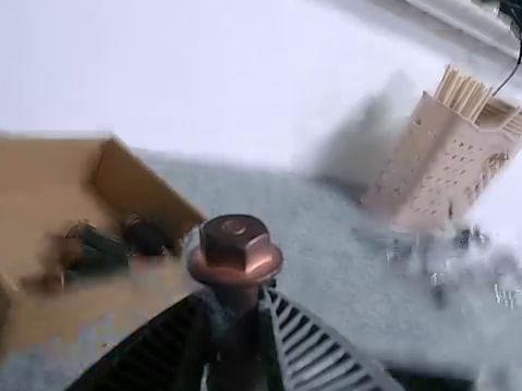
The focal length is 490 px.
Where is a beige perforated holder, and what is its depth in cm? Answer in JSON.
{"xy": [449, 150], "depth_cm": 54.5}
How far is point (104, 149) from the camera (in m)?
0.395
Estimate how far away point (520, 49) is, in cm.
63.9
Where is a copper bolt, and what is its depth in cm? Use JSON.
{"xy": [233, 249], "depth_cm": 11.6}
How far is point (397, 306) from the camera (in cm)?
41.2
